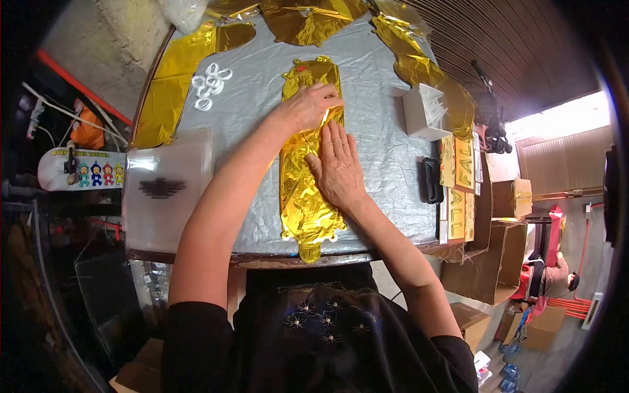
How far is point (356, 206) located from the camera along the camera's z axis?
34.5cm

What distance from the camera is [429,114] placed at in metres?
0.370

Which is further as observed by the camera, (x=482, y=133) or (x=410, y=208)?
(x=482, y=133)

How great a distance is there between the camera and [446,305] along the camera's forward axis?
0.828 feet

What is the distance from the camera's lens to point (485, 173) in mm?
892

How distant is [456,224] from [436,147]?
0.690 feet

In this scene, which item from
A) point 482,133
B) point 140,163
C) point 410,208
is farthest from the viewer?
point 482,133

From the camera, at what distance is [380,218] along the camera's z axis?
0.339 metres

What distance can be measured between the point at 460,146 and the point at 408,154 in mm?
175

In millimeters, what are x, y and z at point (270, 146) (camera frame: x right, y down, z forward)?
(-64, -80, 317)

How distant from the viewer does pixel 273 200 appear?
1.230 feet

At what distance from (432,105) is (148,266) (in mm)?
1377

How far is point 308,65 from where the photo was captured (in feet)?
1.318

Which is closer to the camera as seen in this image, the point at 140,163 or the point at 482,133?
the point at 140,163

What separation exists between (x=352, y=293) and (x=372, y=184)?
22.3cm

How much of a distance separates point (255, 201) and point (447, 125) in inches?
18.93

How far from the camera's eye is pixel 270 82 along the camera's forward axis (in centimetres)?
39.3

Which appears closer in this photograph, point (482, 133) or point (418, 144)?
point (418, 144)

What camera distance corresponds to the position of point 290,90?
392mm

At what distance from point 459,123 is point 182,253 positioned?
0.673 m

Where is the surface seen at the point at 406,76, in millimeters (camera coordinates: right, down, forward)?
(267, -331, 441)

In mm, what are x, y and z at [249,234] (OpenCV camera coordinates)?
(-111, 72, 358)

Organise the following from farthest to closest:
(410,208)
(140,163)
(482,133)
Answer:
(482,133) → (410,208) → (140,163)
